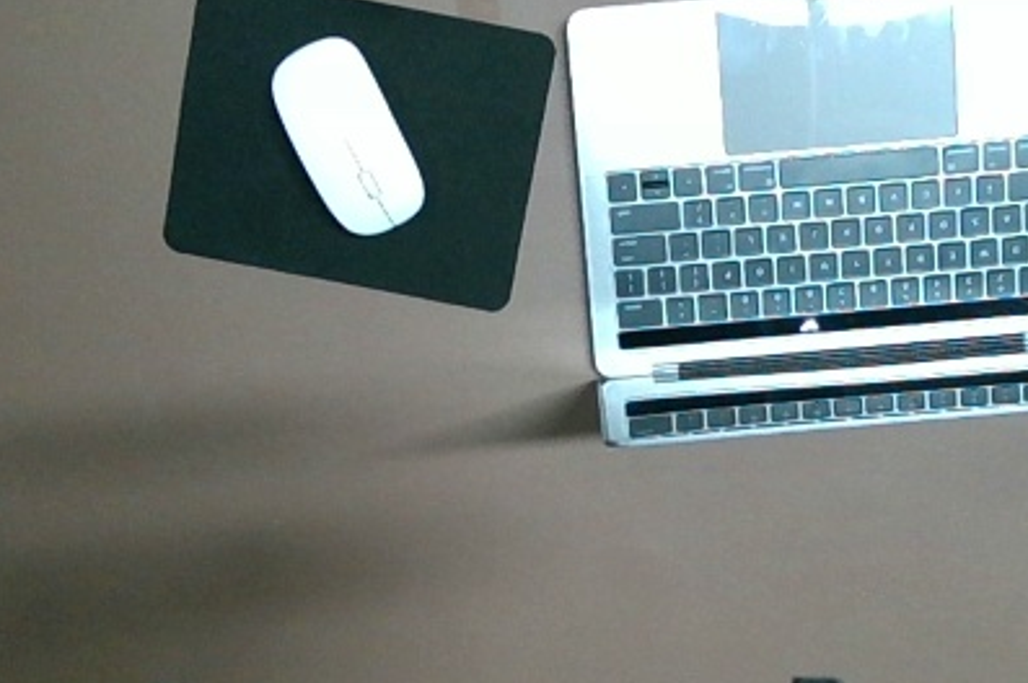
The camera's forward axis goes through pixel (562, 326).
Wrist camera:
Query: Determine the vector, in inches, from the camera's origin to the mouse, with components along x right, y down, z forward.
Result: (-4.9, -4.5, 21.9)
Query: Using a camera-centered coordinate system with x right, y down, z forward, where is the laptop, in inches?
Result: (6.4, -3.2, 22.7)
